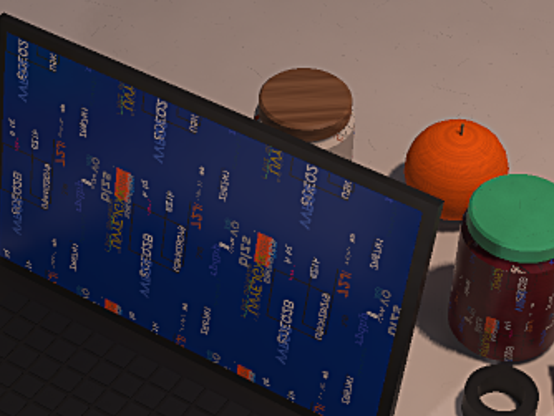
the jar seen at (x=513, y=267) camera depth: 108.4 cm.
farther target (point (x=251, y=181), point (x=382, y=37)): Point (x=382, y=37).
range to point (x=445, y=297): 119.8 cm.
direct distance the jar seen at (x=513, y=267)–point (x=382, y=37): 38.4 cm.
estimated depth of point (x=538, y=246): 107.4 cm.
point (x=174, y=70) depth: 137.6 cm.
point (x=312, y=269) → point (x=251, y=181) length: 6.9 cm.
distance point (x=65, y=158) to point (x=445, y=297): 30.0 cm.
